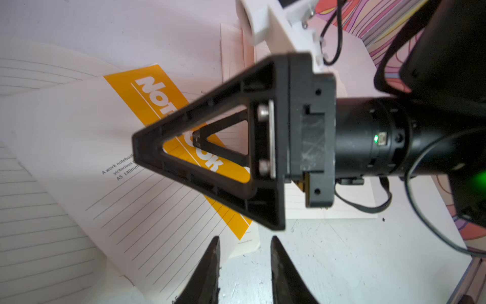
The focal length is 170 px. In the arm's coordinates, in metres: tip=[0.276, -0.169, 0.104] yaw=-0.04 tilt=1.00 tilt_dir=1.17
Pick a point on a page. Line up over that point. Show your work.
Page: pixel (152, 223)
Going straight down, the gripper lands at: (200, 241)
Gap right in the image ≈ -0.045 m
Gap up in the image ≈ 0.015 m
Image right, in the arm's axes = (cos(yaw), sin(yaw)) = (cos(-0.04), sin(-0.04)) = (0.999, -0.040)
Image up, in the arm's axes = (-sin(yaw), cos(yaw)) = (0.040, 0.999)
Move = gap right × image right + gap up × image up = -0.045 × (0.999, -0.040) + 0.015 × (0.040, 0.999) = (-0.044, 0.017) m
Target = tip + move = (0.276, -0.169) + (-0.044, 0.017) = (0.232, -0.152) m
Length of the move = √((-0.044)² + 0.017²) = 0.047 m
Already lined up (within 0.02 m)? 0.047 ≥ 0.02, so no
